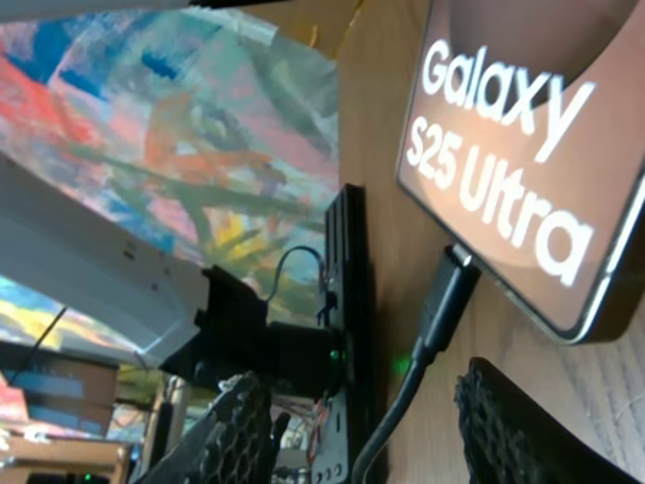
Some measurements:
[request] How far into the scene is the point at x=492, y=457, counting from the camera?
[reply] The camera is 7.7 cm from the point at x=492, y=457.
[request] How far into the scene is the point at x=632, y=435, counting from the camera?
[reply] The camera is 19.0 cm from the point at x=632, y=435.
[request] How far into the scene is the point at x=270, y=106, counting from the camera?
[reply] The camera is 91.0 cm from the point at x=270, y=106.
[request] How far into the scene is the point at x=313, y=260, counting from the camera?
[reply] The camera is 134.7 cm from the point at x=313, y=260.
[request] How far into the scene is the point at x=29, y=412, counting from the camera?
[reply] The camera is 216.3 cm from the point at x=29, y=412.
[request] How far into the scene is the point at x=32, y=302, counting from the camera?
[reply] The camera is 159.3 cm from the point at x=32, y=302.
